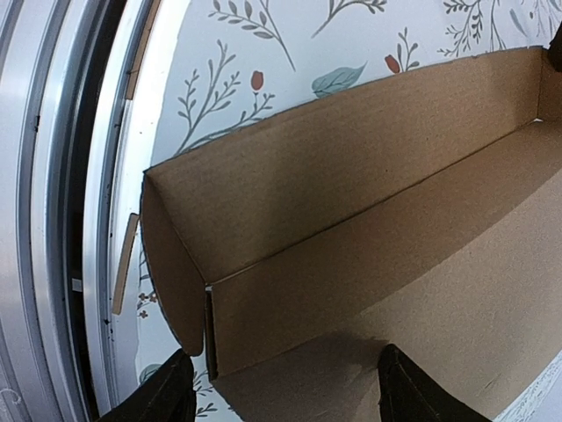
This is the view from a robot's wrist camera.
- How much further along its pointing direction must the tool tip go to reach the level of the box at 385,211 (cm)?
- Looks like 5.6 cm.
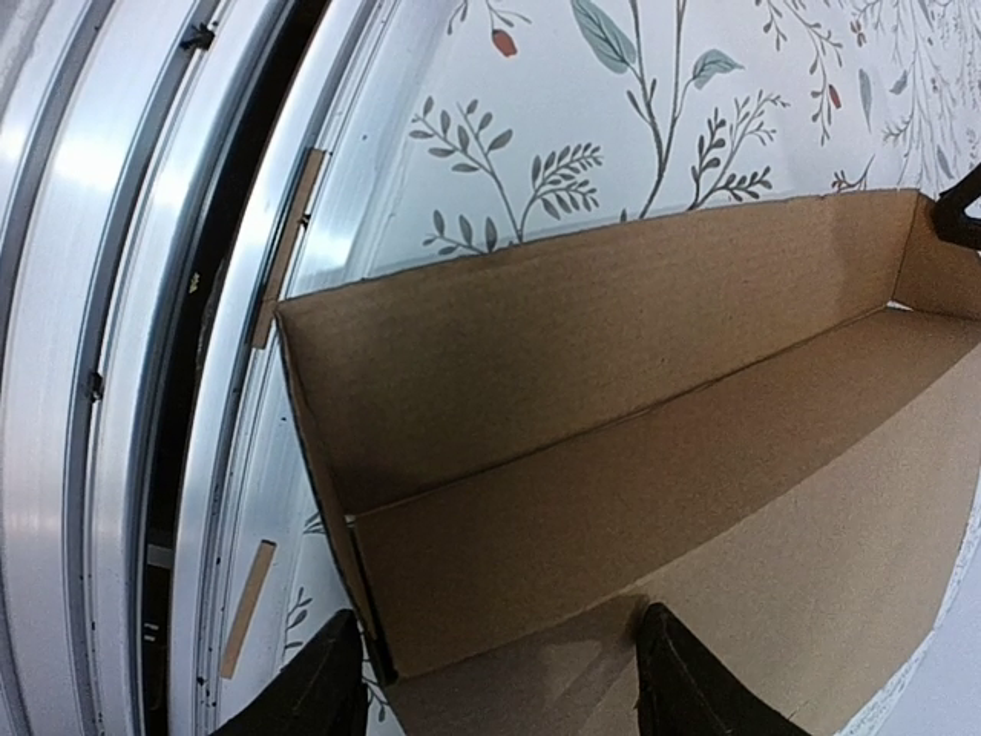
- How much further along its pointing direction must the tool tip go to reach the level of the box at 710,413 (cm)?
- Looks like 5.6 cm.
